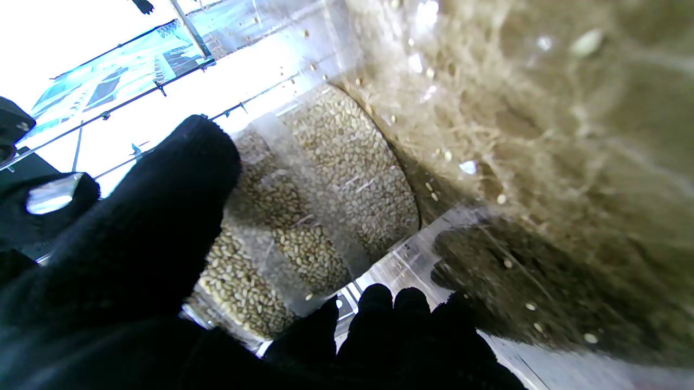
[request] How far is the spot at column 503, row 284 from where the picture was taken? Tell me briefly.
[reply] Roughly 91 mm from the viewpoint.
[request] Distance, the spot at column 673, row 267 to the grain at column 347, row 162? Tell me briefly.
[reply] Approximately 80 mm.
[request] depth of the spot at column 673, row 267
Tell me briefly.
[reply] The depth is 43 mm.
[request] Please tell me the depth of the spot at column 691, row 64 as seen from the camera. Tell me briefly.
[reply] I'd estimate 30 mm.
[request] Please tell me the depth of the grain at column 347, row 162 as seen from the camera. Tell me briefly.
[reply] 102 mm from the camera.
[request] Which sits further from the lens, the spot at column 115, row 159 or the spot at column 256, row 317? Tell me briefly.
[reply] The spot at column 115, row 159 is deeper.
